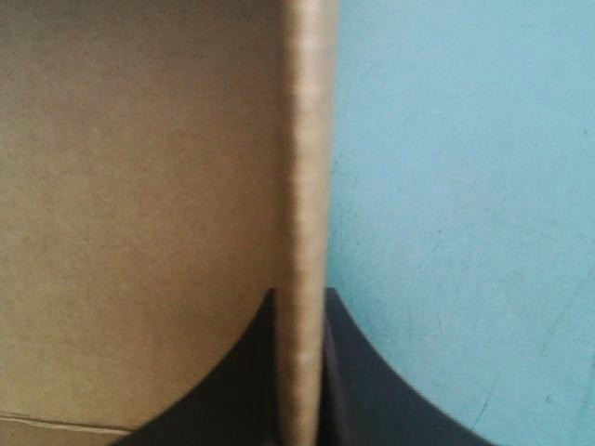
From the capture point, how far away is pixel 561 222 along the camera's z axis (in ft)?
0.954

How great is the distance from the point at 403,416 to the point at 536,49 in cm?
31.2

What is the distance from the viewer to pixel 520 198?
29.4 cm

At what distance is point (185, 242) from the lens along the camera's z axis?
0.171m

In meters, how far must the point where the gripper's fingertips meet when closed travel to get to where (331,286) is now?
0.171

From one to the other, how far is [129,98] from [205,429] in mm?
127

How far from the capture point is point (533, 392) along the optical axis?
27.5 cm

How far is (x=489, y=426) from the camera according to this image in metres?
0.274

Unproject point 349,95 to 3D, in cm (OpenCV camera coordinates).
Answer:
(3.5, -7.1, 30.9)

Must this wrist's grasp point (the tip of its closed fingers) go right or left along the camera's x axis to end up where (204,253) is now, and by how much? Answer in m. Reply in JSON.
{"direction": "left", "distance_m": 0.035}

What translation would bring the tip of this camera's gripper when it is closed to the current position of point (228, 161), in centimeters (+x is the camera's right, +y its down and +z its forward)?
(-2.5, -4.6, 3.8)

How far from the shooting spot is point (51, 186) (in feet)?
0.566

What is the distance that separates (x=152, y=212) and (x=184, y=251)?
0.74 inches

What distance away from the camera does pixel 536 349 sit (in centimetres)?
27.9

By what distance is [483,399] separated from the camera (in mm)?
276

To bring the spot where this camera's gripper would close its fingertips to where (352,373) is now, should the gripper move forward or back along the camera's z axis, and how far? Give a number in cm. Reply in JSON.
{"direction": "back", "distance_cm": 4.3}

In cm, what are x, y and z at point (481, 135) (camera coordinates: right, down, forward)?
(12.1, -4.3, 30.2)

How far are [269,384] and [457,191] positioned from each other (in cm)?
24.8

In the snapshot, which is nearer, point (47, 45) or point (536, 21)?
point (47, 45)

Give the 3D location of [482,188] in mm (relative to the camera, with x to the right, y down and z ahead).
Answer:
(119, -9, 296)

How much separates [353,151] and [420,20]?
0.337 feet

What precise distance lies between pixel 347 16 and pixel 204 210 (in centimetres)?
21.1

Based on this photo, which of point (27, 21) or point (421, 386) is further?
point (421, 386)

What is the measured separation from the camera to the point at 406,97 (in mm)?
308
